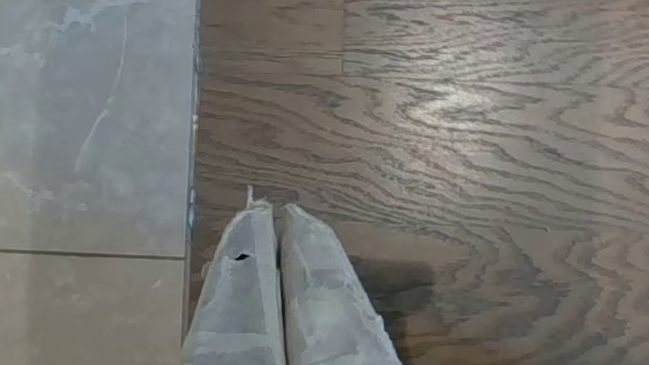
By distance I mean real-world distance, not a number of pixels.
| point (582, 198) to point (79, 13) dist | 0.48 metres |
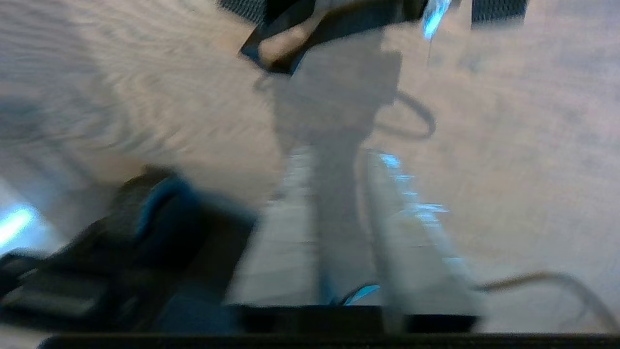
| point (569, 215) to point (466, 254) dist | 0.15 metres |
